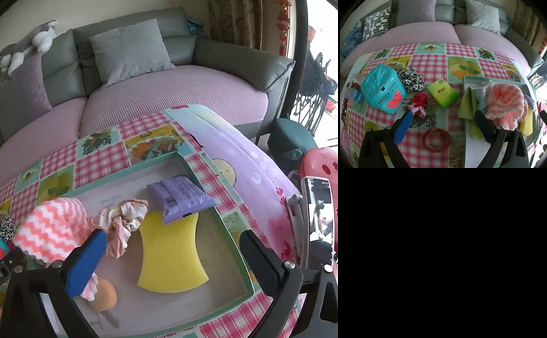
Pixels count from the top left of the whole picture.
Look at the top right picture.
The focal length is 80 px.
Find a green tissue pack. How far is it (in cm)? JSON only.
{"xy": [442, 93], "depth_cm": 16.9}
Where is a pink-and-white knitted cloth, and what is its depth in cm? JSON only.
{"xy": [507, 99], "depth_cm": 11.0}
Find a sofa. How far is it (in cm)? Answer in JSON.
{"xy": [424, 32], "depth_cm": 38.6}
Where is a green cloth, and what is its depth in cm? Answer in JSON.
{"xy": [467, 103], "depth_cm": 14.6}
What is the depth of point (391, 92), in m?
0.121
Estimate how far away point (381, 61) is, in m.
0.246
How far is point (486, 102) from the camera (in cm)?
13.3
